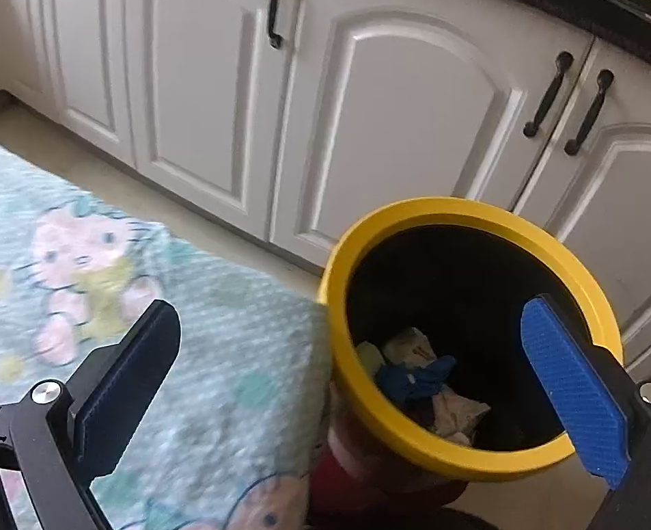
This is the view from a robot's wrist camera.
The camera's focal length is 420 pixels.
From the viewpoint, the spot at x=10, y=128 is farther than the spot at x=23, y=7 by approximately 299mm.
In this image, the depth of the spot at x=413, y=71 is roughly 511mm.
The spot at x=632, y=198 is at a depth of 475mm.
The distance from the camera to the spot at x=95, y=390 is 74mm.
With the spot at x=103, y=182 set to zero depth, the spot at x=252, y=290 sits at -773mm.
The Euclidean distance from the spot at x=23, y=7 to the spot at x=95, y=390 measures 1282mm.
